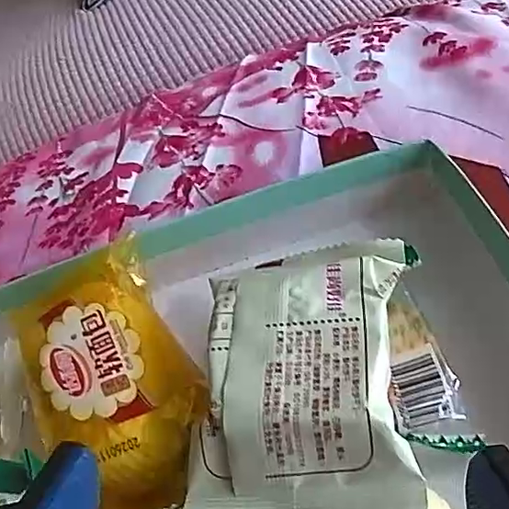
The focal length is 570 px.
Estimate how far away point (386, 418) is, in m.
0.142
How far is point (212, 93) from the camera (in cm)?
32.8
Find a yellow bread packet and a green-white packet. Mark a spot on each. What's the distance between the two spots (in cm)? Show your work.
Yellow bread packet: pixel (111, 383), depth ≈ 17.0 cm
Green-white packet: pixel (315, 449), depth ≈ 14.2 cm
Gap in the image plane ≈ 6.3 cm
Depth gap = 17.0 − 14.2 = 2.8 cm
Straight-line distance = √(gap in the image plane² + depth gap²) = √(6.3² + 2.8²) = 6.9 cm
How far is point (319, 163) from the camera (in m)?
0.268
